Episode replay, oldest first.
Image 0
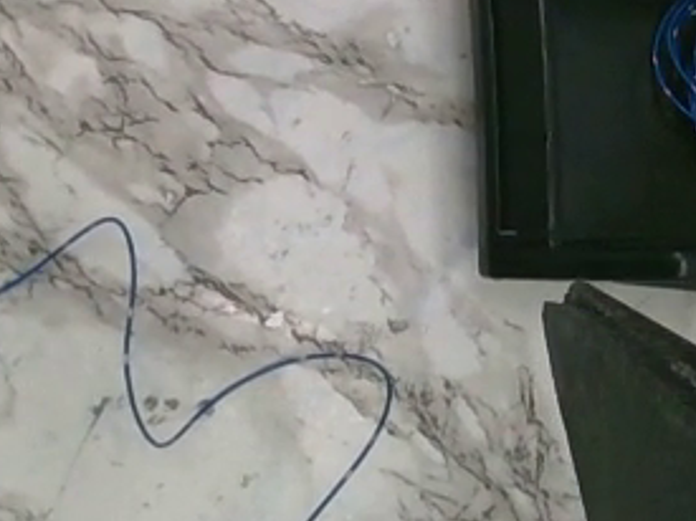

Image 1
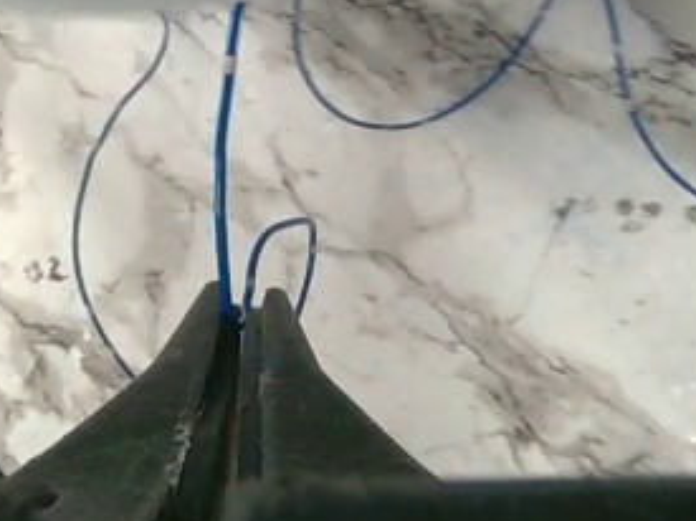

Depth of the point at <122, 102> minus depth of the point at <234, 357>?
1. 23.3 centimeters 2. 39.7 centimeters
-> 1.
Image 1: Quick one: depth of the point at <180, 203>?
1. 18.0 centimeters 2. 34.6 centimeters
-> 2.
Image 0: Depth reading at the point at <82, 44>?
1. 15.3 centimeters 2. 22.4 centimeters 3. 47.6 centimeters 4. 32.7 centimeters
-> 4.
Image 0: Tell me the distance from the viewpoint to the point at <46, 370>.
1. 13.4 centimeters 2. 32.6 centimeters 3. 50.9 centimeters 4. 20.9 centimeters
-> 2.
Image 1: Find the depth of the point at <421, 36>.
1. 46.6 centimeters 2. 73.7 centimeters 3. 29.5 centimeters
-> 3.
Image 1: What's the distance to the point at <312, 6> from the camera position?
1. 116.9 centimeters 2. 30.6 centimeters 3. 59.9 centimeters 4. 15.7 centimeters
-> 2.
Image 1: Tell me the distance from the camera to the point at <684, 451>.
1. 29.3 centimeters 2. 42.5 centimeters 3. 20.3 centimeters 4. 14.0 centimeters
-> 1.
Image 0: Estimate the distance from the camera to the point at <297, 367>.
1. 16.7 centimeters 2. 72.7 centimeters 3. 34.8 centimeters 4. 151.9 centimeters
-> 3.
